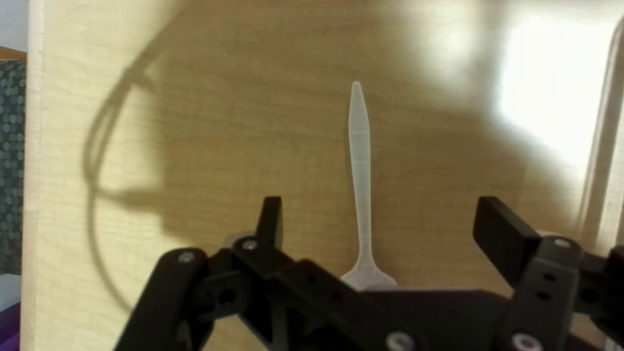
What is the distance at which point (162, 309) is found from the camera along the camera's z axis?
86 mm

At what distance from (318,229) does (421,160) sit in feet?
0.220

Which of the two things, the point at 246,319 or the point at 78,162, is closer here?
the point at 246,319

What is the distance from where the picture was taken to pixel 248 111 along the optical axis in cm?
20.3

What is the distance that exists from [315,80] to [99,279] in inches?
7.46

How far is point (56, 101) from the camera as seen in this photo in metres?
0.228

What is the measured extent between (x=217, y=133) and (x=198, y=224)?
2.22 inches

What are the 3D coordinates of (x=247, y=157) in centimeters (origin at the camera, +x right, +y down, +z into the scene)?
(-3.8, -1.1, 20.5)

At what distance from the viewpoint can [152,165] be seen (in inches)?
8.61

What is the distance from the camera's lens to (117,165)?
0.224 m

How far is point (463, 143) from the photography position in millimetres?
181

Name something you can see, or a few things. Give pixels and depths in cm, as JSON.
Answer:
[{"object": "table", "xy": [219, 122], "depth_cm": 20.7}, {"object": "utensil", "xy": [360, 161], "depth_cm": 19.2}]

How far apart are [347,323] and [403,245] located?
0.407 ft

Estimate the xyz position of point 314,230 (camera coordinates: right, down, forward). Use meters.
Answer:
(0.000, 0.030, 0.201)

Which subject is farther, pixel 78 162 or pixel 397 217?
pixel 78 162

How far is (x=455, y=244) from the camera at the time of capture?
0.608ft

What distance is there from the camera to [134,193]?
22.3 centimetres

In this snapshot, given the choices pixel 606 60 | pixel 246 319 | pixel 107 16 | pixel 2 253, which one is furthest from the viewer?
pixel 2 253
